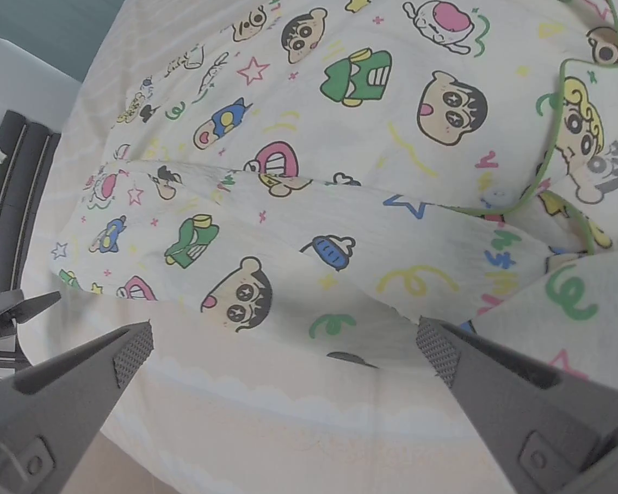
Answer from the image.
The camera depth at the surface at 320,31 is 0.18m.
From the camera's viewpoint, the farther of the surface at 49,12 and the surface at 371,166 is the surface at 49,12.
Of the surface at 496,211 and the surface at 327,179, the one with the larger depth is the surface at 327,179.
The depth of the surface at 144,74 is 0.32m.
The surface at 385,185 appears at a camera distance of 0.15m.
From the surface at 371,166 to the surface at 144,74 it is 0.38m.
